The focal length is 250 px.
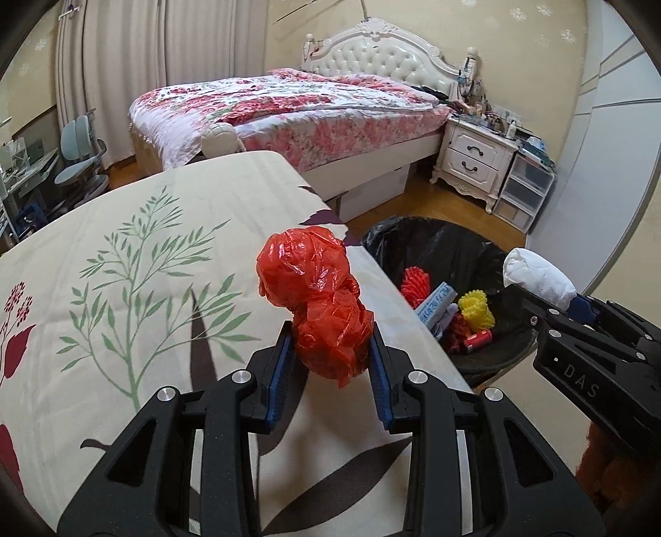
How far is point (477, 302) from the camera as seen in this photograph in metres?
0.348

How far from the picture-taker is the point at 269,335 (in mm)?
158

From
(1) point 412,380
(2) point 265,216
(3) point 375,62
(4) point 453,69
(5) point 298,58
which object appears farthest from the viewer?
(5) point 298,58

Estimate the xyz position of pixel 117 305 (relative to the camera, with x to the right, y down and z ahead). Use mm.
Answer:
(-175, 32, 152)

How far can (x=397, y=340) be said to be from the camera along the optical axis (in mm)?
168

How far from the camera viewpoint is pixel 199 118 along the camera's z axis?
0.559 metres

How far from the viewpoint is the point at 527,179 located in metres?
1.314

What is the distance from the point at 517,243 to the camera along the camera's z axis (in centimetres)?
139.5

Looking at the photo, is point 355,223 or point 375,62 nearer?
point 355,223

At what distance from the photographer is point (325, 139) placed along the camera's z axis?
31.65 inches

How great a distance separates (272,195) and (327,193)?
0.761 m

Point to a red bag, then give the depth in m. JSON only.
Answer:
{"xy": [314, 298], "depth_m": 0.099}

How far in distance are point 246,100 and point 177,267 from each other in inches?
28.96

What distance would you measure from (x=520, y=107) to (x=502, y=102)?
6.09 inches

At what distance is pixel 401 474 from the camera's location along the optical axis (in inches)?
4.04

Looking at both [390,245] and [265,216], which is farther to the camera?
[390,245]

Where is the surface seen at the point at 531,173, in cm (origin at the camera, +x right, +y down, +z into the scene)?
(138.0, -64.8, 127.3)

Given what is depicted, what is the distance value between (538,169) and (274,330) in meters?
1.927
